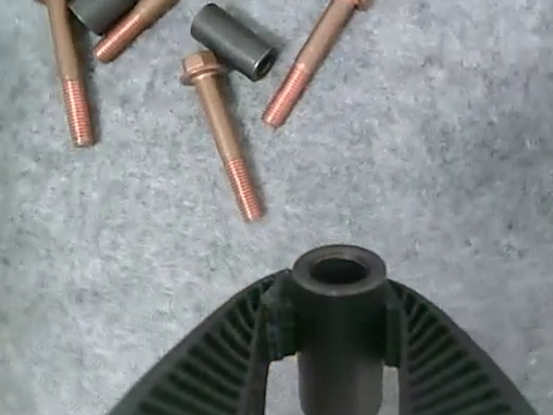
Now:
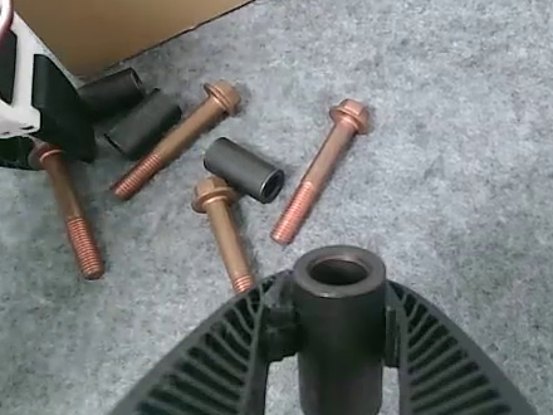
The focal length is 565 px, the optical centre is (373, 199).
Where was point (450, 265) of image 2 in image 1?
[437, 162]
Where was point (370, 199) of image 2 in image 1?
[364, 84]
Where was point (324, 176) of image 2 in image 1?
[319, 56]
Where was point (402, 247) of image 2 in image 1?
[393, 139]
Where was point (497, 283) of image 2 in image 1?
[478, 183]
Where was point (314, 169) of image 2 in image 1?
[309, 49]
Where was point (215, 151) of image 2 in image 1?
[203, 20]
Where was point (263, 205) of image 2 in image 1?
[254, 82]
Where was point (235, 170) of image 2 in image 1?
[225, 44]
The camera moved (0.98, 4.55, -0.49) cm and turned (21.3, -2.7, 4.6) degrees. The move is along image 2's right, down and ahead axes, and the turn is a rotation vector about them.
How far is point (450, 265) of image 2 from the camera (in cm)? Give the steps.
Same point in image 1: (437, 162)
Lens distortion: small
Corrected for the turn = (437, 162) rotated by (-21.3, 2.7, -4.6) degrees = (473, 371)
Shift in y = 371 − 265 = 106 px
Pixels from centre = 371 − 199 = 172 px
Depth = (focal length × move down − pixels from centre × move ahead) ÷ shift = (565 × 4.55 − 172 × (-0.49)) ÷ 106 = (2570.75 − (-84.28)) ÷ 106 = 2655.03 ÷ 106 = 25.0 cm
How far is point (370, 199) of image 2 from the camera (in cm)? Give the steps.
Same point in image 1: (364, 84)
Lens distortion: small
Corrected for the turn = (364, 84) rotated by (-21.3, 2.7, -4.6) degrees = (390, 296)
Shift in y = 296 − 199 = 97 px
Pixels from centre = 296 − 199 = 97 px
Depth = (focal length × move down − pixels from centre × move ahead) ÷ shift = (565 × 4.55 − 97 × (-0.49)) ÷ 97 = (2570.75 − (-47.53)) ÷ 97 = 2618.28 ÷ 97 = 27.0 cm
